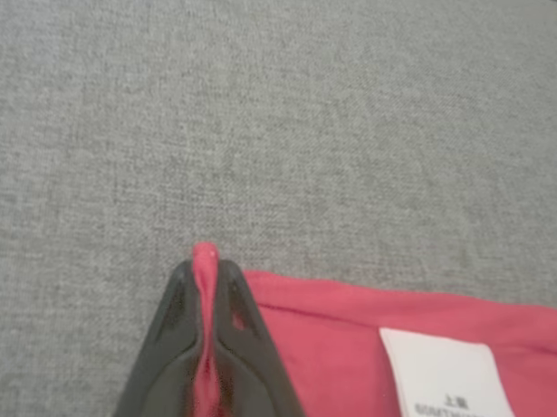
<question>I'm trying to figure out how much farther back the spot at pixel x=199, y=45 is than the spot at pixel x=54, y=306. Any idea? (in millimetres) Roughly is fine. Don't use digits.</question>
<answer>fifty-one millimetres</answer>
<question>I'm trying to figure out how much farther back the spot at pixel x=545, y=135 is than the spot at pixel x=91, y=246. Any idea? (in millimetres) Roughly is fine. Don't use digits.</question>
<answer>eighty-one millimetres</answer>
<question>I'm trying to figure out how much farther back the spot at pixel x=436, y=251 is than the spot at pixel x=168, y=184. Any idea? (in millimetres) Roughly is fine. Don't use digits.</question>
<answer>twenty millimetres</answer>
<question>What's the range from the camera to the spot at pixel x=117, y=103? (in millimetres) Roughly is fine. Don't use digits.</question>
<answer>one hundred thirteen millimetres</answer>
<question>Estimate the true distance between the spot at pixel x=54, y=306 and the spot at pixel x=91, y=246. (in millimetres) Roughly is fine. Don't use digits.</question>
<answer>fifteen millimetres</answer>
